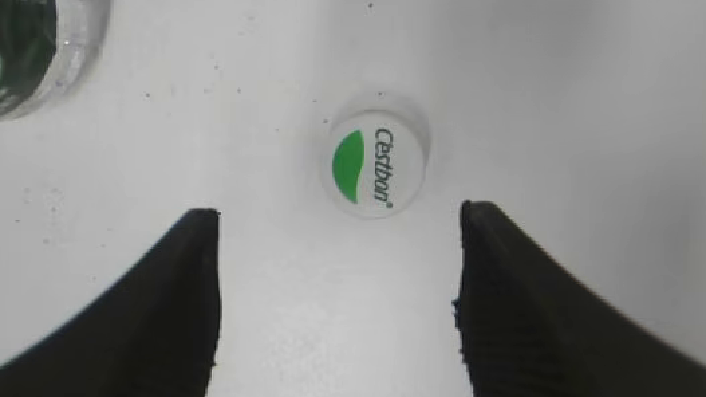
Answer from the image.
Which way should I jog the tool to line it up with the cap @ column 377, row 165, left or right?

right

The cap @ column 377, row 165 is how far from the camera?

18.7 cm

